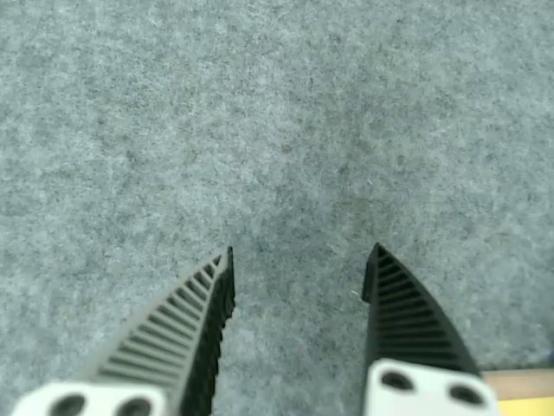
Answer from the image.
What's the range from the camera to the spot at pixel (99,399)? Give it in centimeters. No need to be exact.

Around 7 cm

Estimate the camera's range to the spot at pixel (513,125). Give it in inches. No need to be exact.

Around 7 in

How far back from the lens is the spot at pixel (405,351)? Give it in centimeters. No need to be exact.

Around 8 cm

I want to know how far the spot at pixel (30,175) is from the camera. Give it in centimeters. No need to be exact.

Around 15 cm

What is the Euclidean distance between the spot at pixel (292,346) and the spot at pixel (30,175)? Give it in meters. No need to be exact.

Around 0.12 m

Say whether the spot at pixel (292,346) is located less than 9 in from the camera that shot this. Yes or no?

Yes

